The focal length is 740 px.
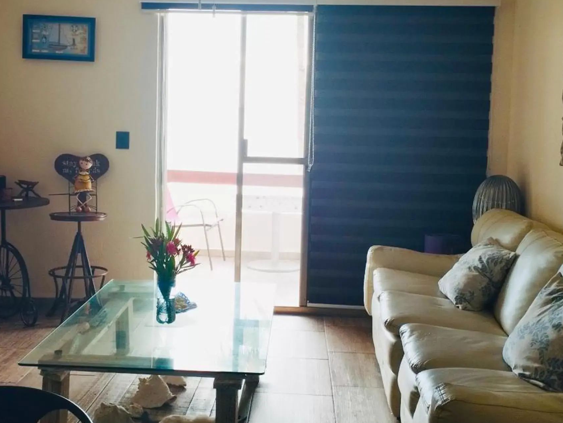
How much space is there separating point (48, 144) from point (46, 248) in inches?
28.6

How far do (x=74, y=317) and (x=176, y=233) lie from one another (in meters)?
0.62

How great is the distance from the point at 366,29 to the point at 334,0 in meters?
0.29

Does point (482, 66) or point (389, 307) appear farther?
point (482, 66)

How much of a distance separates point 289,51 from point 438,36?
3.24 ft

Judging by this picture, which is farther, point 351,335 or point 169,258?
point 351,335

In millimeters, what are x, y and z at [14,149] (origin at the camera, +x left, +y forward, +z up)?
(1842, 5003, 425)

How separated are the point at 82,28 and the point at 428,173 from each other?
2517mm

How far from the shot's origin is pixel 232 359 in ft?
9.61

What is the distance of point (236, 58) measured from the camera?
5.01 m

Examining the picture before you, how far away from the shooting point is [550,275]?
3.17 metres

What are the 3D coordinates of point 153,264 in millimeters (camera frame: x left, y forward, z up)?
(611, 3521, -252)

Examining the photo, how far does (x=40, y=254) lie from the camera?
5115 millimetres

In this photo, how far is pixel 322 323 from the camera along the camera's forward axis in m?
4.93

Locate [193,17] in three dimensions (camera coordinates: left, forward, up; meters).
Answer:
(0.61, 4.98, 1.33)

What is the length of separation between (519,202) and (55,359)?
9.63 feet

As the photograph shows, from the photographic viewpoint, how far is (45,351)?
9.62ft

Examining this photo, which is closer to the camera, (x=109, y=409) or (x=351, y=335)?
(x=109, y=409)

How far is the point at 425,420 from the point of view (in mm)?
2427

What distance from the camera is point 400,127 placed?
193 inches

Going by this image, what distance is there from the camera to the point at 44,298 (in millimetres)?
5170
